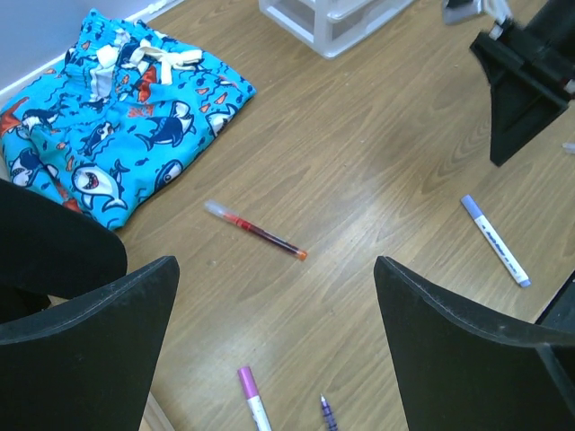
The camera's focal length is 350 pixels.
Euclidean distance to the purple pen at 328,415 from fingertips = 26.7 cm
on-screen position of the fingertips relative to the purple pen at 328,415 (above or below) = above
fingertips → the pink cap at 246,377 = 25.9 cm
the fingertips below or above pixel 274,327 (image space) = above
